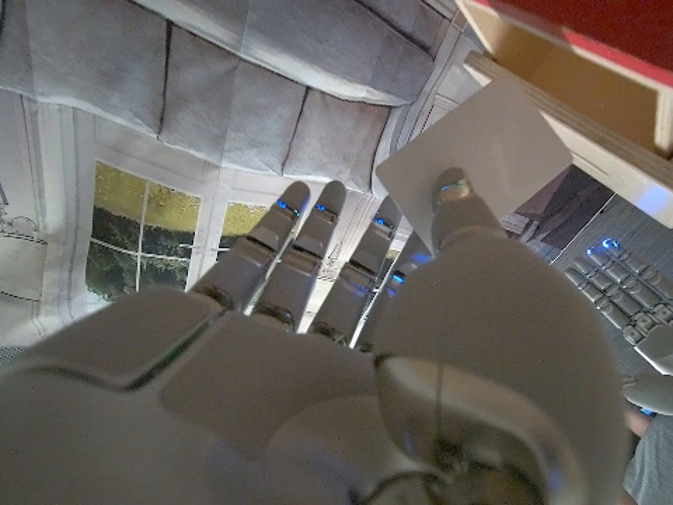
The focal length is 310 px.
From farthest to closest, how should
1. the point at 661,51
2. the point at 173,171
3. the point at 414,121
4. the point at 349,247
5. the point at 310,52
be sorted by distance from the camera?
the point at 349,247 → the point at 414,121 → the point at 173,171 → the point at 310,52 → the point at 661,51

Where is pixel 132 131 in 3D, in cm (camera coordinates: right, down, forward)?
(-29.7, -16.5, 50.6)

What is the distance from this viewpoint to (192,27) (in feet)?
1.443

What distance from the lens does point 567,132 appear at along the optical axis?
171mm

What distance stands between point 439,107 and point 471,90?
0.239 feet

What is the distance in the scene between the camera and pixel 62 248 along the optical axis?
0.584 m

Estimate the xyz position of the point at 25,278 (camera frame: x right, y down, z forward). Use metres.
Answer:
(-0.527, 0.043, 0.602)

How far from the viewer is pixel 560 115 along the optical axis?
0.163m

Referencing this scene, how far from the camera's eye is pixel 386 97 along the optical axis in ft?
1.821

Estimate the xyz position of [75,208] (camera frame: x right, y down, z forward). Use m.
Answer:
(-0.415, -0.065, 0.557)

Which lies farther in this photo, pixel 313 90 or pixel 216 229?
pixel 216 229

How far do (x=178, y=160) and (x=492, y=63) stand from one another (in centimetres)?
47.6

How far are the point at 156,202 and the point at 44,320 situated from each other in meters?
0.327

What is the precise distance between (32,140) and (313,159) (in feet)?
1.284

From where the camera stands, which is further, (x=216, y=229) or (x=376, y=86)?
(x=216, y=229)

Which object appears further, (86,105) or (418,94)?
(418,94)

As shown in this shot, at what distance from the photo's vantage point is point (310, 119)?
53.6 cm

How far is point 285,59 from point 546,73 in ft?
1.245

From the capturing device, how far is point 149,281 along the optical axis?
62.6 centimetres

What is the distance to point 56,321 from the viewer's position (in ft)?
2.141

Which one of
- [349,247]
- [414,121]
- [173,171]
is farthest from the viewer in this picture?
[349,247]

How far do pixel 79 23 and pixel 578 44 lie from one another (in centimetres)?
54.6

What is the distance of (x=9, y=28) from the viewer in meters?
0.417
